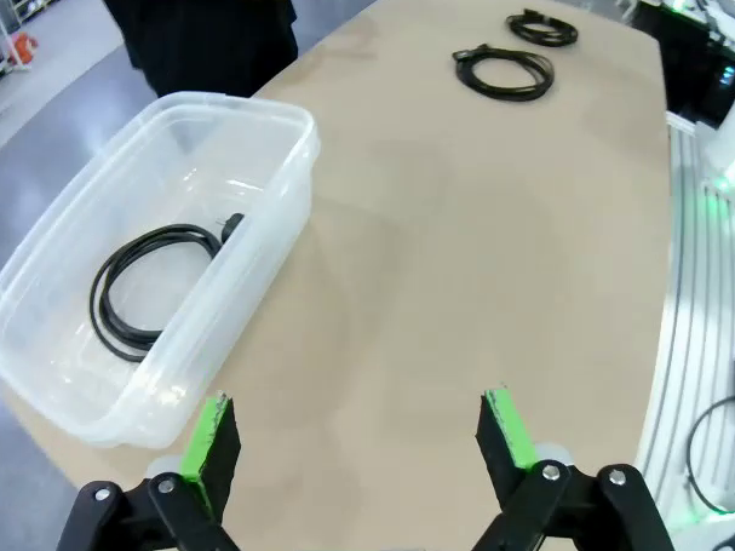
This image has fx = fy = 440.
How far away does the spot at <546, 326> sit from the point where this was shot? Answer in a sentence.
The distance between the lens and the spot at <546, 326> is 38.2 cm.
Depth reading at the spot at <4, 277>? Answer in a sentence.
The camera is separated from the spot at <4, 277> by 29.6 cm.
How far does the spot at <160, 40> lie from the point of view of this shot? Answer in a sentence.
In this image, the depth of the spot at <160, 40> is roughly 58.6 cm.
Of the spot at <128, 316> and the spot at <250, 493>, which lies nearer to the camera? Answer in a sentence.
Between the spot at <128, 316> and the spot at <250, 493>, the one more in the foreground is the spot at <250, 493>.
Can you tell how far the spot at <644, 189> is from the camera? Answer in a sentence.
The spot at <644, 189> sits 47.7 cm from the camera.
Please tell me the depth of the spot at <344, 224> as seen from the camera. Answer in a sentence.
Along the camera's viewing axis, the spot at <344, 224> is 45.6 cm out.
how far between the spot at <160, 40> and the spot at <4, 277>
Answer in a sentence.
The vector from the spot at <160, 40> to the spot at <4, 277> has a length of 48.2 cm.
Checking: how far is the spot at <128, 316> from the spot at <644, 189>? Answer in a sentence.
The straight-line distance between the spot at <128, 316> and the spot at <644, 189> is 61.7 cm.
